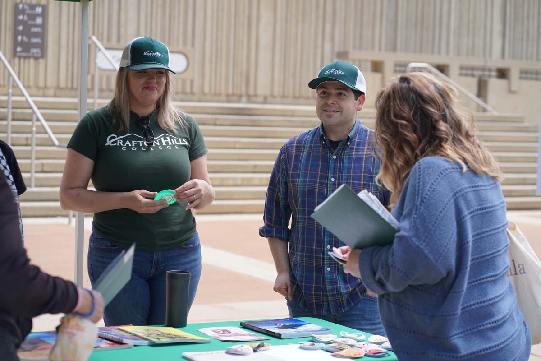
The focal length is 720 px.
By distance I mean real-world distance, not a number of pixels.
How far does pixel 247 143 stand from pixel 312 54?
487 centimetres

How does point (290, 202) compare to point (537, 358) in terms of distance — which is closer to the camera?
point (290, 202)

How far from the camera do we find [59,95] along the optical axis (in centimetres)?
1383

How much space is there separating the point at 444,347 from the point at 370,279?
0.26 meters

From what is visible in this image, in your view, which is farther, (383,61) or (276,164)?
(383,61)

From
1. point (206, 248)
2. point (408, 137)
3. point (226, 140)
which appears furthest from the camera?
point (226, 140)

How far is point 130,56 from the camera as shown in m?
3.01

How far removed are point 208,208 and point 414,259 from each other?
27.8 ft

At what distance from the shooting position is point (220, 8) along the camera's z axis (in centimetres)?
1508

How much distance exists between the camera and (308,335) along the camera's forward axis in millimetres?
2516

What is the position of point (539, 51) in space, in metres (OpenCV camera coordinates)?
(6.69, -3.20, 17.86)

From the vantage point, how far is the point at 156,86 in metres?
3.06

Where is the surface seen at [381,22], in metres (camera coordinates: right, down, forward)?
(2.55, -3.63, 16.56)

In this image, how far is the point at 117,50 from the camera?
12.0 m

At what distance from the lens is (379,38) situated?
16594mm

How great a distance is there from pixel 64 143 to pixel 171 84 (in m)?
7.40

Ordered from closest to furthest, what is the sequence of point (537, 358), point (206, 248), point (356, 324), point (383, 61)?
point (356, 324) < point (537, 358) < point (206, 248) < point (383, 61)

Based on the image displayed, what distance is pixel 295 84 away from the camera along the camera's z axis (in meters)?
15.9

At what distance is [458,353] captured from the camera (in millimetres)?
1890

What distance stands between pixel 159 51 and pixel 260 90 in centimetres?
1268

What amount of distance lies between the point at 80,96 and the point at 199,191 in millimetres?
1184

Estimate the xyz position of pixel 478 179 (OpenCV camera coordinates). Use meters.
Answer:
(0.56, 0.00, 1.94)

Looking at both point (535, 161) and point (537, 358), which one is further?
point (535, 161)
